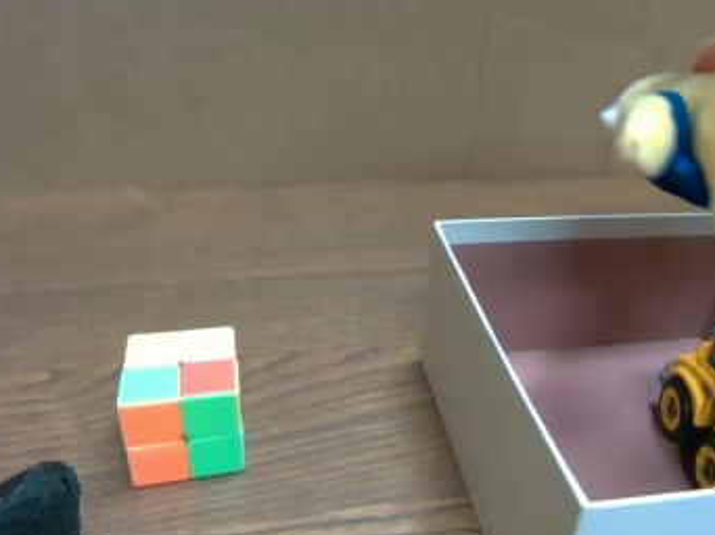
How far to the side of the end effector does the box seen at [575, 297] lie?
Right: 9.5 centimeters.
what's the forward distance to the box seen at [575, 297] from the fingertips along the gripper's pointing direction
About 28.1 centimeters.
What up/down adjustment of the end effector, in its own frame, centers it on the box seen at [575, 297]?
Down: 12.6 centimeters.
